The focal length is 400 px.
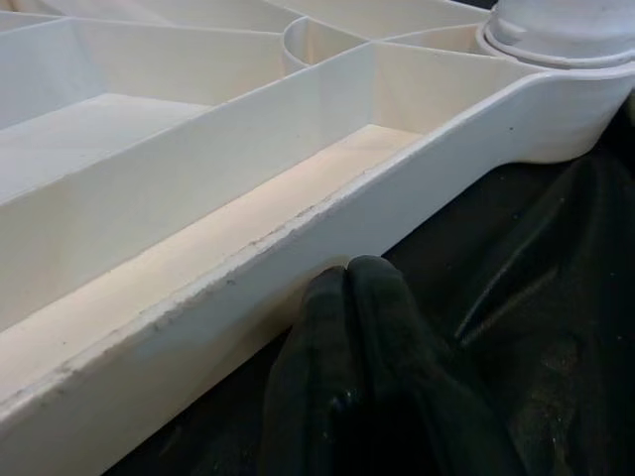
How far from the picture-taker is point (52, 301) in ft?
0.36

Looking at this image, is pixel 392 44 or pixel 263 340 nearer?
pixel 263 340

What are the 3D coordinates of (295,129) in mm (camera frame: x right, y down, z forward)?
(-9, -37, 145)

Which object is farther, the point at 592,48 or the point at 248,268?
the point at 592,48

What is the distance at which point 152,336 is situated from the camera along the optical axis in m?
0.06

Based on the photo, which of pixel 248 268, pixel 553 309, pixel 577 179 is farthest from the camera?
pixel 577 179

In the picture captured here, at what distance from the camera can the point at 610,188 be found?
13.6 cm

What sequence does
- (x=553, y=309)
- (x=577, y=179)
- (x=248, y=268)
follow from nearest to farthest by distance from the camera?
(x=248, y=268) → (x=553, y=309) → (x=577, y=179)

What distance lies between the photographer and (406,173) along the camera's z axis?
9.5 cm

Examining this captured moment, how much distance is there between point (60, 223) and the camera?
10.2cm

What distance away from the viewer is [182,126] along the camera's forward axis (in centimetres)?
11.9

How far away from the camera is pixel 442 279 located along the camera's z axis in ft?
0.37

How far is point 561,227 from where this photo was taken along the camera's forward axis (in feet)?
0.41

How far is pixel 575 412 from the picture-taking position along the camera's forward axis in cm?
8.6

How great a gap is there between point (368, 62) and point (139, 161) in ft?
0.32

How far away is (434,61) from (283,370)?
0.13 meters

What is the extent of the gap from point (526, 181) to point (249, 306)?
0.381 feet

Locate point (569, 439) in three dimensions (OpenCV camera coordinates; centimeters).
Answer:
(5.1, 4.2, 8.2)

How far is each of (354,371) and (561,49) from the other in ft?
0.41

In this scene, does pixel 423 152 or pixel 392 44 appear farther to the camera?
pixel 392 44

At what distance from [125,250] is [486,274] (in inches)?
4.03

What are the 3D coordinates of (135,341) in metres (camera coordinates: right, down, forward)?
(-0.029, 0.017, 0.062)

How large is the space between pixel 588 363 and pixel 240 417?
81 millimetres
